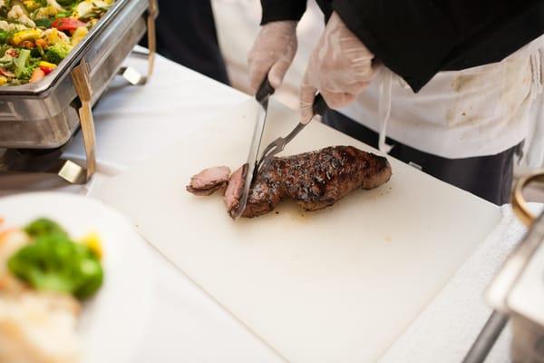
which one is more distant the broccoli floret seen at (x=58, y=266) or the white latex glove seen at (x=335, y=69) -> white latex glove
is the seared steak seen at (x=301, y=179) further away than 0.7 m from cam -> yes
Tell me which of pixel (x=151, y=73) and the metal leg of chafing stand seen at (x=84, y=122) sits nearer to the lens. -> metal leg of chafing stand seen at (x=84, y=122)
